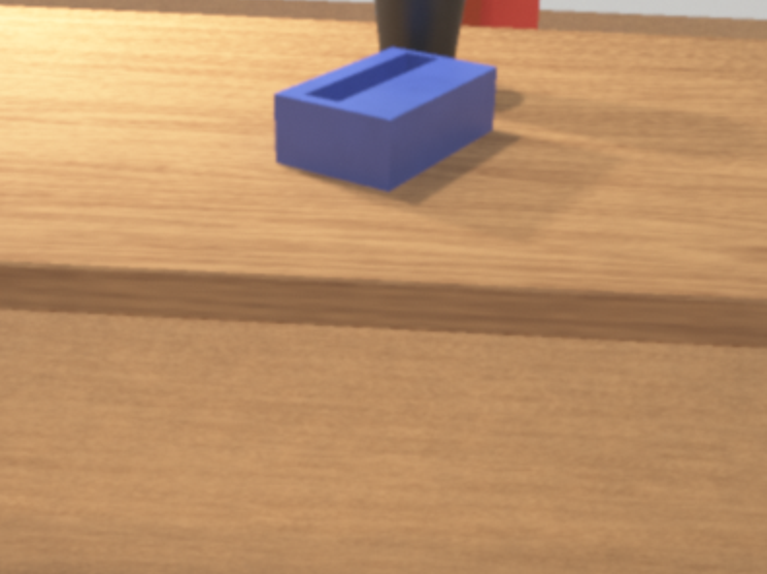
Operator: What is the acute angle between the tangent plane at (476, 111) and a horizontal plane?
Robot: 90 deg
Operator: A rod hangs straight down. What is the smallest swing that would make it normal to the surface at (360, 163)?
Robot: 90 deg
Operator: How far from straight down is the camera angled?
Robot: 62 deg
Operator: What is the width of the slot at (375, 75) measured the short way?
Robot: 2.8 cm
